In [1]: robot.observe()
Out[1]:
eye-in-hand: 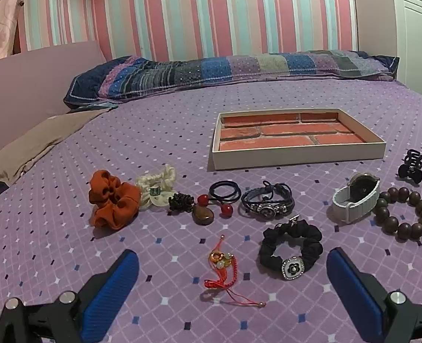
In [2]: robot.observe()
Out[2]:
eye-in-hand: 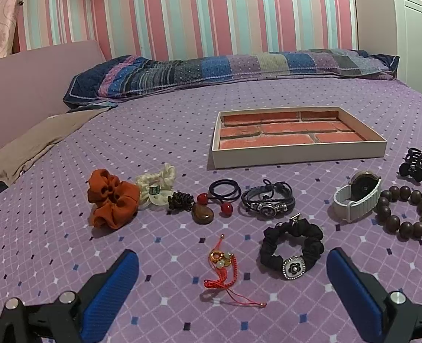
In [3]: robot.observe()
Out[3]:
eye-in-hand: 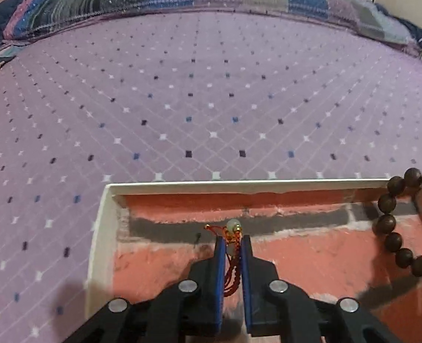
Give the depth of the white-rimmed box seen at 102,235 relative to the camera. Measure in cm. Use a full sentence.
The depth of the white-rimmed box seen at 102,235 is 14.1 cm.
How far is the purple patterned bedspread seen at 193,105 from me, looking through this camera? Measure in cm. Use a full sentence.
In this image, the depth of the purple patterned bedspread seen at 193,105 is roughly 27.1 cm.
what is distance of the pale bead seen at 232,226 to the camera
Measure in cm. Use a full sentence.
The distance between the camera and the pale bead seen at 232,226 comes out to 13.4 cm.
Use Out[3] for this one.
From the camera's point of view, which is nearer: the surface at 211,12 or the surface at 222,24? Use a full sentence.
Weighing the surface at 211,12 against the surface at 222,24 for camera distance, the nearer is the surface at 222,24.
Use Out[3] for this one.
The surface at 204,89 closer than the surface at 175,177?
no
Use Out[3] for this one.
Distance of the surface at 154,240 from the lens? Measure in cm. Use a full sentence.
The surface at 154,240 sits 16.6 cm from the camera.
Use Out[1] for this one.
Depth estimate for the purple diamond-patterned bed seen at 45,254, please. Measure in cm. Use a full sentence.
Seen from the camera, the purple diamond-patterned bed seen at 45,254 lies at a depth of 26.0 cm.
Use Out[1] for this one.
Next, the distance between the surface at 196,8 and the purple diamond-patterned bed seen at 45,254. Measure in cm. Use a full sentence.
The Euclidean distance from the surface at 196,8 to the purple diamond-patterned bed seen at 45,254 measures 194.1 cm.
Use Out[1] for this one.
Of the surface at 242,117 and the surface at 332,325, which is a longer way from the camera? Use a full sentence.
Of the surface at 242,117 and the surface at 332,325, the one farther from the camera is the surface at 242,117.
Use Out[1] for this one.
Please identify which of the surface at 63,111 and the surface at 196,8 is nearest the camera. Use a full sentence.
Of the surface at 63,111 and the surface at 196,8, nearest the camera position is the surface at 63,111.
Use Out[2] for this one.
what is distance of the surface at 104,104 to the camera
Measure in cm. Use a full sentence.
Along the camera's viewing axis, the surface at 104,104 is 124.2 cm out.
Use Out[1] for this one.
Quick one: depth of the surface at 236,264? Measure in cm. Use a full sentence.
Looking through the camera, the surface at 236,264 is about 22.3 cm away.
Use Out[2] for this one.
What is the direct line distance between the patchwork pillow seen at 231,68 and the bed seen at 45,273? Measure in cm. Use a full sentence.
A string stretched from the patchwork pillow seen at 231,68 to the bed seen at 45,273 would measure 124.1 cm.
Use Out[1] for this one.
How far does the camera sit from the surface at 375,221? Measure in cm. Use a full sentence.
Along the camera's viewing axis, the surface at 375,221 is 22.8 cm out.
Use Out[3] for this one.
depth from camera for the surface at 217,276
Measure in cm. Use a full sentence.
Seen from the camera, the surface at 217,276 lies at a depth of 8.1 cm.
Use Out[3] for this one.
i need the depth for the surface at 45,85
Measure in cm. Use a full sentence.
The distance between the lens and the surface at 45,85 is 33.1 cm.
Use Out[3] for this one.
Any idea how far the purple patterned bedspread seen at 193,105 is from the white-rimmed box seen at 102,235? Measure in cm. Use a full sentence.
Taking depth into account, the purple patterned bedspread seen at 193,105 and the white-rimmed box seen at 102,235 are 18.7 cm apart.
